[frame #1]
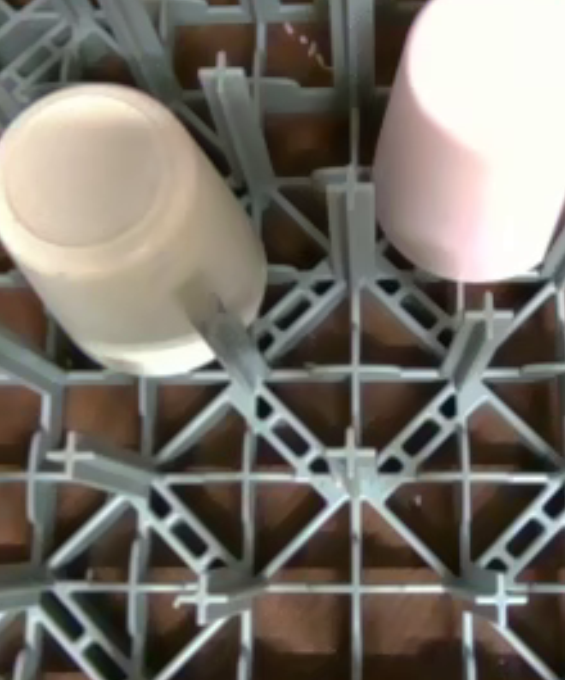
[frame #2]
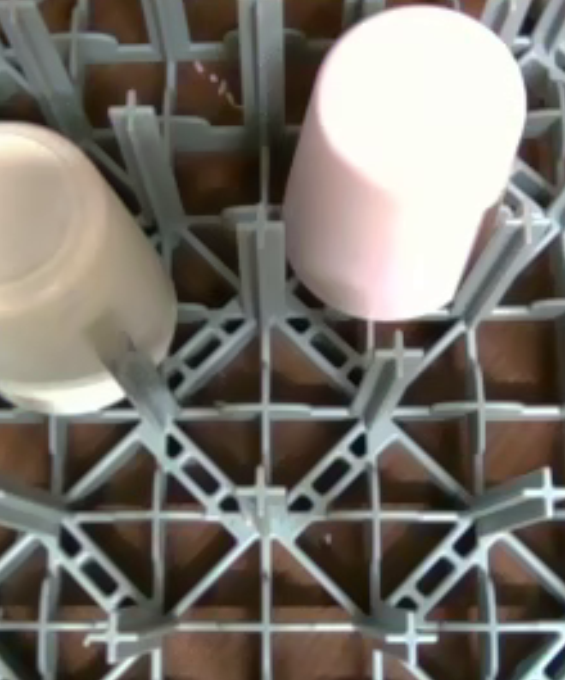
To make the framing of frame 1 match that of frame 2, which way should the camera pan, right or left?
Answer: right
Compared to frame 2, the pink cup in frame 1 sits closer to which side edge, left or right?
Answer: right
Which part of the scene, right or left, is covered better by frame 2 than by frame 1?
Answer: right
